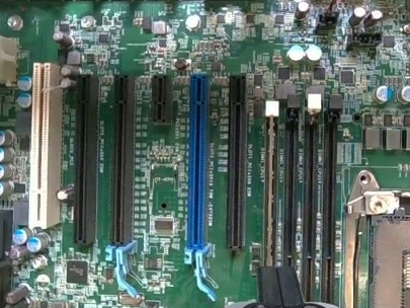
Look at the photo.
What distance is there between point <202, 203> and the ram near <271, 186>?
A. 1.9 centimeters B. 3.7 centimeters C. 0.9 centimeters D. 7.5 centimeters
B. 3.7 centimeters
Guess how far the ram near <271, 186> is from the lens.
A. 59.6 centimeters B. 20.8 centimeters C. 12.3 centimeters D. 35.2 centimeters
B. 20.8 centimeters
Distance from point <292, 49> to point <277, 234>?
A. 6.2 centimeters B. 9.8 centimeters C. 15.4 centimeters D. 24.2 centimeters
B. 9.8 centimeters
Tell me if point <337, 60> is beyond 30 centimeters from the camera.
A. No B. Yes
A. No
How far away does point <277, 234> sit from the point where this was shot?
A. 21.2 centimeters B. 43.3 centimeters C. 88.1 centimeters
A. 21.2 centimeters
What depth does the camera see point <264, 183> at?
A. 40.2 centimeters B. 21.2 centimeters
B. 21.2 centimeters
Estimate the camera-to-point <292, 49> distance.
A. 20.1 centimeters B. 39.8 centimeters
A. 20.1 centimeters
